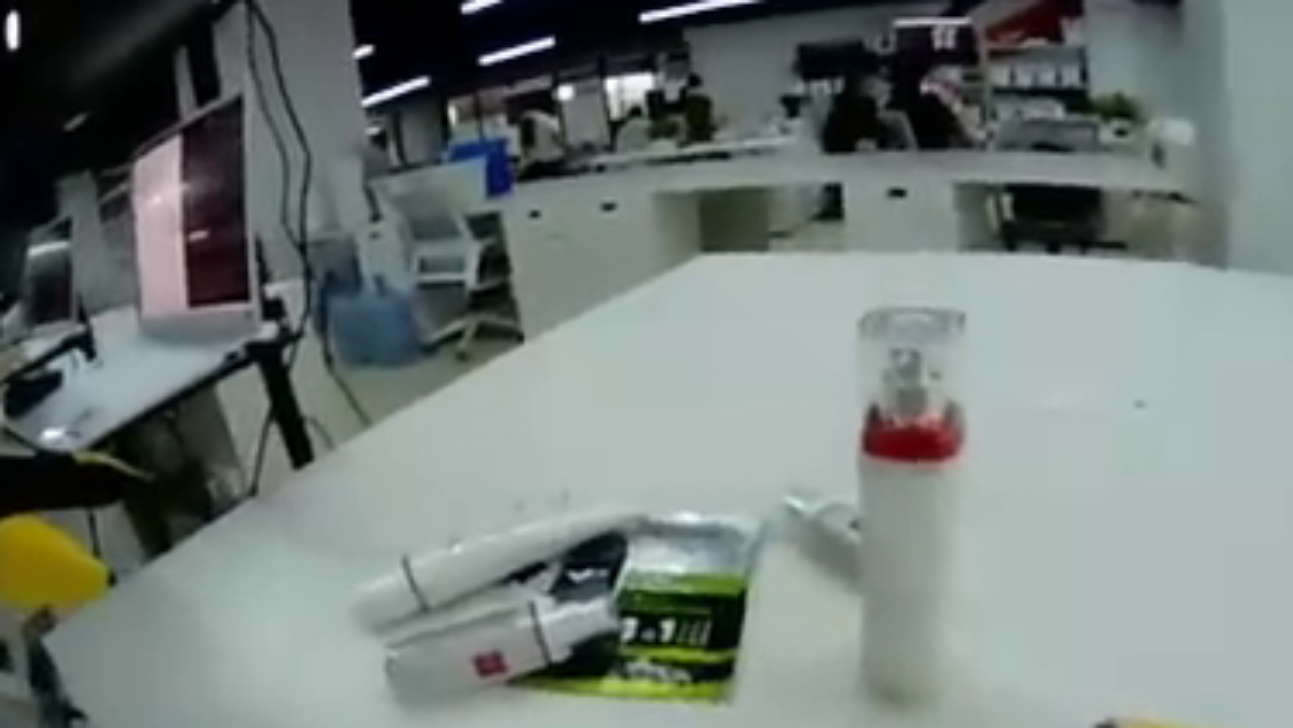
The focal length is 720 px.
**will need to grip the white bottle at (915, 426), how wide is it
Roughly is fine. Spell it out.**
four centimetres

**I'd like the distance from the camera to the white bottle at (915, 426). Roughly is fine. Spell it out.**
twenty-five centimetres

